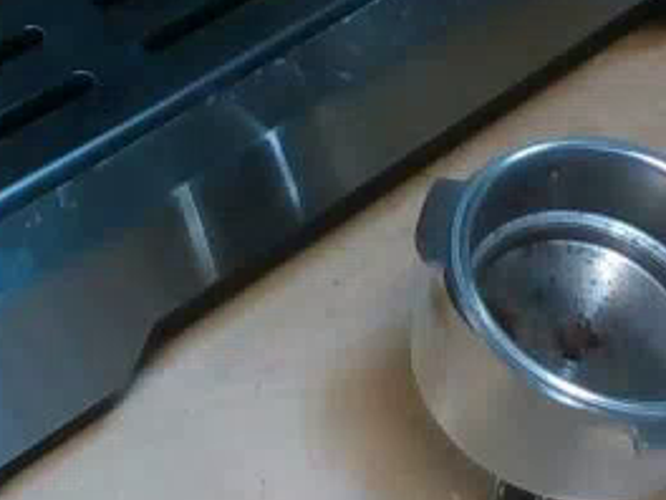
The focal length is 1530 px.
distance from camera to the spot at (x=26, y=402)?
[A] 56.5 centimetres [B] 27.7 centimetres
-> [B]
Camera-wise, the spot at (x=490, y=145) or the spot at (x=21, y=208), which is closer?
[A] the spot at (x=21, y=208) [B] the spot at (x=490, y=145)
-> [A]
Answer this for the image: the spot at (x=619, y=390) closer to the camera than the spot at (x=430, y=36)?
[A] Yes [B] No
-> [A]
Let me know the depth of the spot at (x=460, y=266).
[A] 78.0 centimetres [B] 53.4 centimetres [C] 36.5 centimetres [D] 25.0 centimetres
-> [D]
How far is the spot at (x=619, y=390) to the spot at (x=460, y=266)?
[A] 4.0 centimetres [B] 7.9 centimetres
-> [A]
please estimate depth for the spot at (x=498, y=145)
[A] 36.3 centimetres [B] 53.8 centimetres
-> [A]
